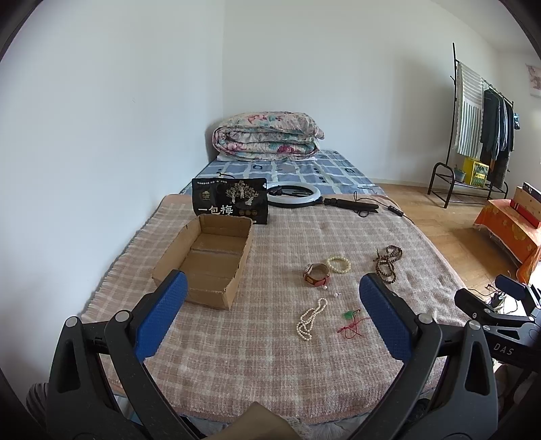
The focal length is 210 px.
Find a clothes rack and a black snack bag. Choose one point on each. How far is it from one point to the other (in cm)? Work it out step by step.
Clothes rack: pixel (446, 177), depth: about 147.8 cm
Black snack bag: pixel (241, 197), depth: about 61.3 cm
Difference in the image plane: about 181.9 cm
Depth difference = 147.8 - 61.3 = 86.5 cm
Straight-line distance = sqrt(difference in the image plane^2 + depth difference^2) = sqrt(181.9^2 + 86.5^2) = 201.4 cm
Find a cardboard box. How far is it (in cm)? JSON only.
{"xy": [209, 249], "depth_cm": 51.5}
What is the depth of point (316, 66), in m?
1.43
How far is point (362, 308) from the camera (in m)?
0.36
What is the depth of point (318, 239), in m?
0.57
